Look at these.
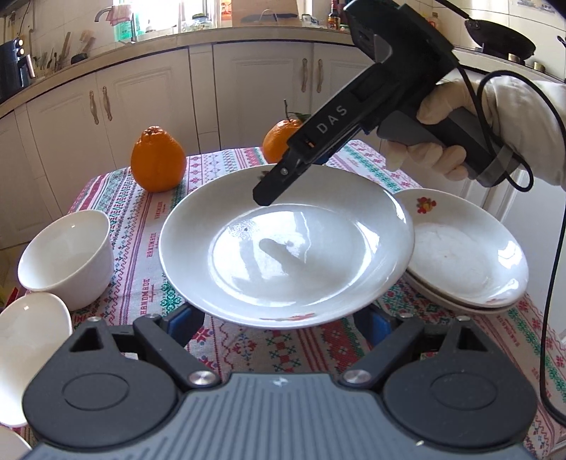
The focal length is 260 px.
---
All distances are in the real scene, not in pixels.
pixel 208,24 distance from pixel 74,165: 36.3 inches
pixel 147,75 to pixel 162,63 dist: 2.7 inches
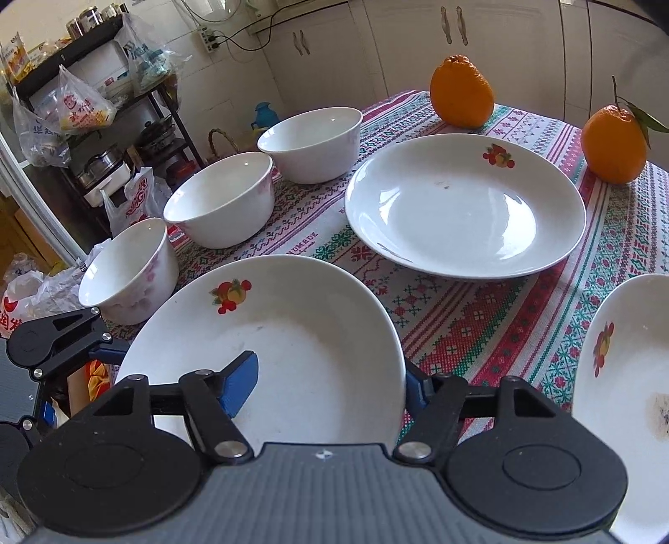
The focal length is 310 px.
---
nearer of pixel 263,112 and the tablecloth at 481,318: The tablecloth at 481,318
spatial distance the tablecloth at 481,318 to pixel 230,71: 72.4 inches
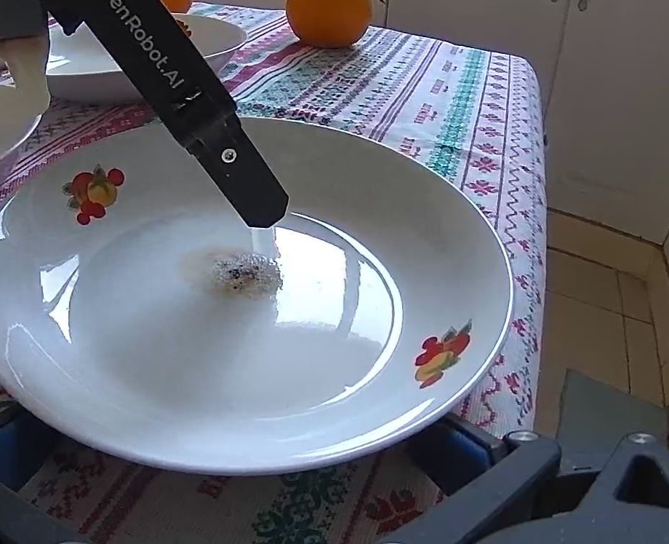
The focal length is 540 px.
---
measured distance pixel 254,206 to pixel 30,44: 3.8 inches
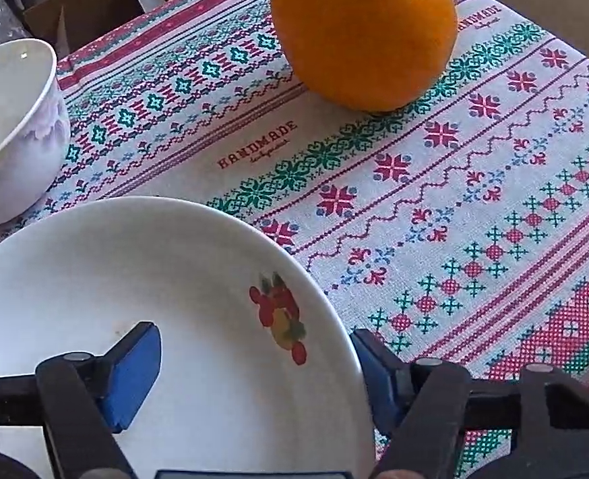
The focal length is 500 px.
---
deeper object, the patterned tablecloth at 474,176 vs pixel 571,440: The patterned tablecloth at 474,176
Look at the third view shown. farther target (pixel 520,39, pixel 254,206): Pixel 520,39
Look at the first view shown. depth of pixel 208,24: 37.7 inches
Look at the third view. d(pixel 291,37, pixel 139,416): 17.8 inches
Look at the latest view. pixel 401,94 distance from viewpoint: 8.0 inches
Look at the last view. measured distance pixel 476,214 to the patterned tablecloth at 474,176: 0.7 inches
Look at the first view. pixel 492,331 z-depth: 6.8 inches
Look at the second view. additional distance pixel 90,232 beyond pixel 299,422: 37.9 inches
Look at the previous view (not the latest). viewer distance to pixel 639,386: 36.5 inches
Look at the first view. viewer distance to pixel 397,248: 5.8 inches
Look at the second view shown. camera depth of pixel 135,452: 1.9 inches
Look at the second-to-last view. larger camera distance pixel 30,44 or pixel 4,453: Pixel 30,44
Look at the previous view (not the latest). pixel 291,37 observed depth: 19.7 inches
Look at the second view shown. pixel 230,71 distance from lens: 54.7 inches
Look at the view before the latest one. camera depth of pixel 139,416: 5.4 inches
